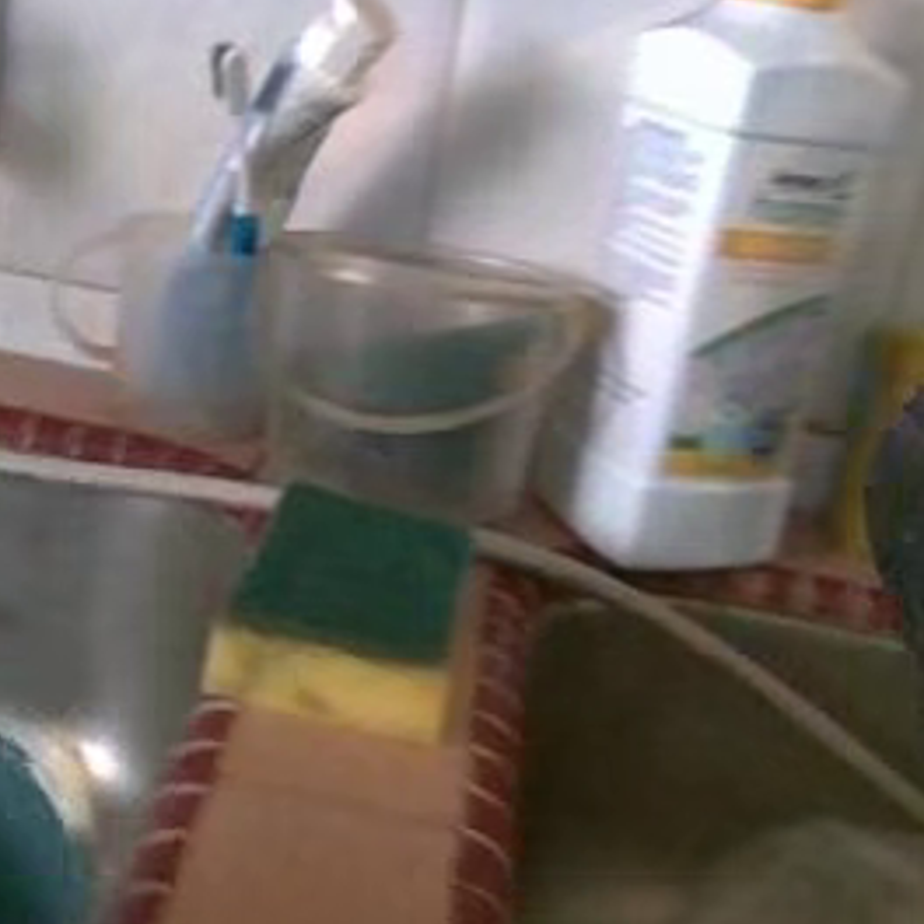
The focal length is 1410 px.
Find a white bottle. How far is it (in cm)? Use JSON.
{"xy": [757, 106], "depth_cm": 46.2}
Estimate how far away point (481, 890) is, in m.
0.345
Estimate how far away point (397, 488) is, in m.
0.491
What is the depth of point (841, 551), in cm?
55.8
